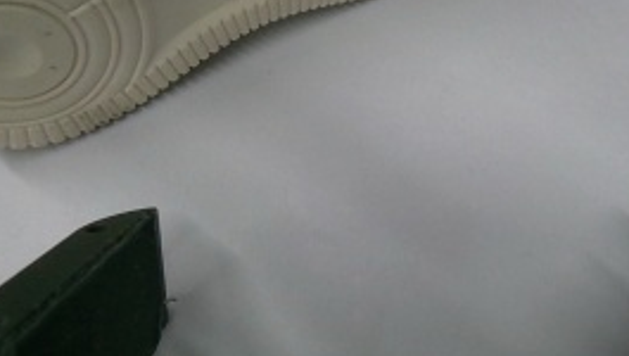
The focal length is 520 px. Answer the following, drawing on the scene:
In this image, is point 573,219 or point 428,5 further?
point 428,5

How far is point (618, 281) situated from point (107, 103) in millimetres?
130

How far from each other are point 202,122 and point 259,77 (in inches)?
0.78

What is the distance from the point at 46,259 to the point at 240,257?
2.04 inches

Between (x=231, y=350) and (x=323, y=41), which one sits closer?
(x=231, y=350)

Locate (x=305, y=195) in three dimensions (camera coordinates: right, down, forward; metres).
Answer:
(-0.002, 0.004, 0.126)

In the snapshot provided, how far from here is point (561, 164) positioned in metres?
0.122

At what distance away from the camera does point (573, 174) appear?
121mm

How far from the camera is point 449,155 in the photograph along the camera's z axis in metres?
0.126

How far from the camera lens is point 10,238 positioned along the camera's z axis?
129 millimetres

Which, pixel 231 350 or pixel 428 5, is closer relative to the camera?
pixel 231 350

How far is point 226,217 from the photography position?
0.410 feet

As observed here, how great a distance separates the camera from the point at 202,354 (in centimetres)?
11.1

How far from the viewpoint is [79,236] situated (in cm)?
8.0

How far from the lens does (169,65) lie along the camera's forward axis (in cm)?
13.7

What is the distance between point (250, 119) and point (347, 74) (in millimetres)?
29

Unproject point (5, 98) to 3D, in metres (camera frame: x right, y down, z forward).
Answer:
(-0.071, -0.018, 0.126)

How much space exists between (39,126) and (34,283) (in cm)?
7.7

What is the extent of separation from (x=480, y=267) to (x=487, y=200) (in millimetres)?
17

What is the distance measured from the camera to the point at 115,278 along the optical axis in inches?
3.00

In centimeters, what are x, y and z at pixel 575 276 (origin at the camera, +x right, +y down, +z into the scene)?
(5.8, 2.2, 11.0)
